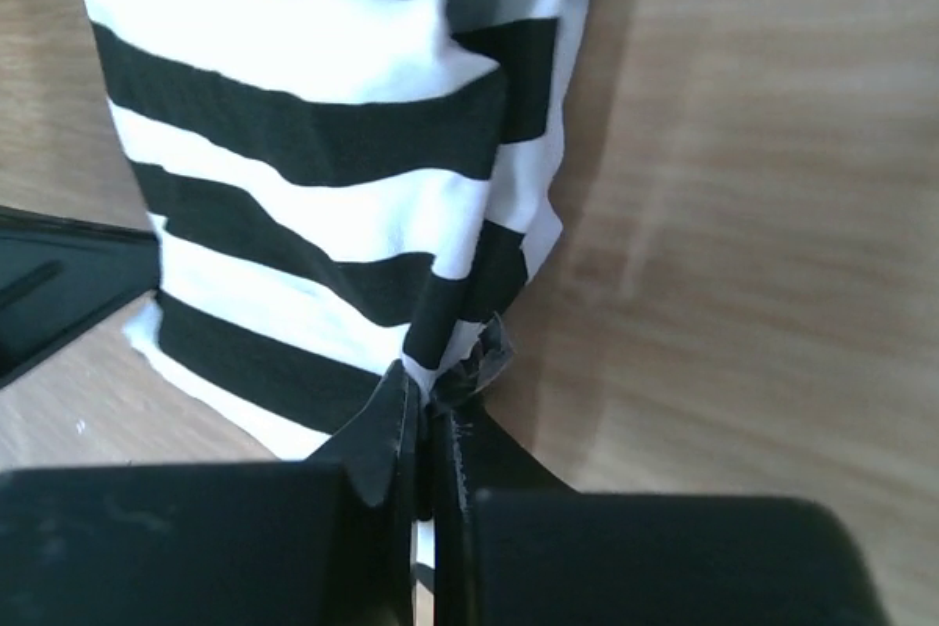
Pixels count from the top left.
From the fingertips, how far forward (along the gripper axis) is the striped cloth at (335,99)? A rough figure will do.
38 mm
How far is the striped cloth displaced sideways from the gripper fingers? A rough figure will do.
Left 20 mm
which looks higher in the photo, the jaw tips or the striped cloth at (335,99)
The striped cloth at (335,99)
